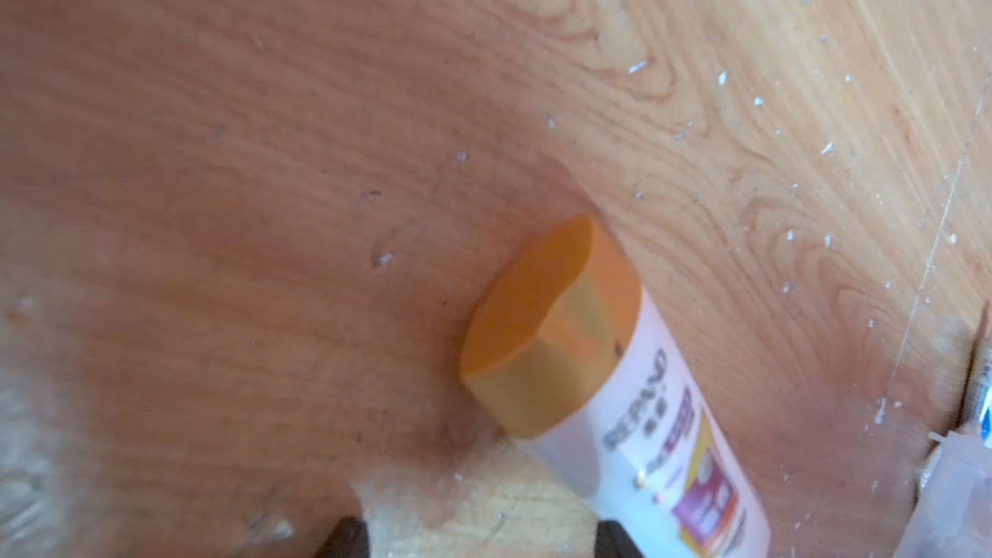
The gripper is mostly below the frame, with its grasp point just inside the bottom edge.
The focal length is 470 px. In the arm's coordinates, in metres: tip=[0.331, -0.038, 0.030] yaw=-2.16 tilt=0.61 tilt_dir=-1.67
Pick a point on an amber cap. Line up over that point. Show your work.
Amber cap: at (568, 330)
Going straight down, the gripper lands at: (450, 506)
Offset right in the image ~ 0.010 m
Offset up in the image ~ 0.045 m
Image right, in the arm's axes = (cos(yaw), sin(yaw)) = (cos(-2.16), sin(-2.16)) = (-0.556, -0.831)
Image up, in the arm's axes = (-sin(yaw), cos(yaw)) = (0.831, -0.556)
Move = offset right * image right + offset up * image up = 0.010 * (-0.556, -0.831) + 0.045 * (0.831, -0.556) = (0.032, -0.033) m
Target = tip + move = (0.331, -0.038) + (0.032, -0.033) = (0.363, -0.071) m
Length of the move = sqrt(0.032**2 + (-0.033)**2) = 0.046 m
Lined up before moving (within 0.02 m)? 0.046 >= 0.02, so no
